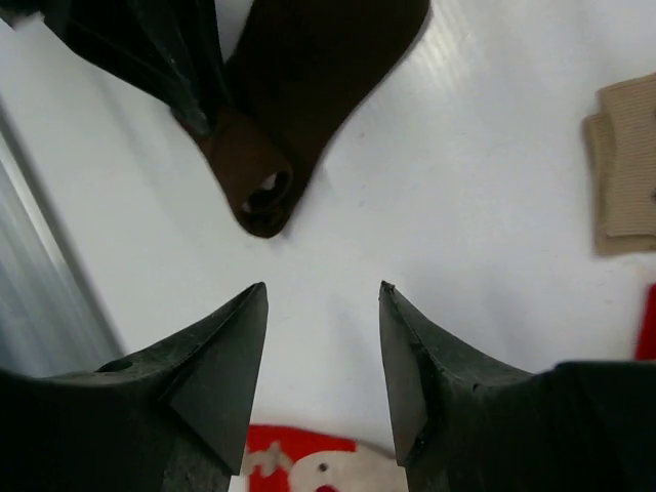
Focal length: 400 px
Query: Estimate the true distance between the spot at 46,210 and the spot at 416,142. I need it in centimetres. Number only.
Result: 28.2
Query: The spot at 580,228 is how far from the spot at 49,201? I need it in centimetres. Number only.
Result: 36.1
Query: distance camera the spot at 534,276
I need it in centimetres. Number only.
Result: 22.1
Query: Could you check which is nearer to the camera, the spot at 416,142 or the spot at 46,210?
Result: spot at 416,142
Query: What's the z-distance of the spot at 580,228 from the camera? I need it in centimetres. Number only.
Result: 21.0
Query: In the actual world, the spot at 48,182 is how far from the spot at 534,276? I need it in centimetres. Number only.
Result: 34.4
Query: What distance is the spot at 77,250 from the camera at? I need it in centimetres. Number only.
Result: 30.6
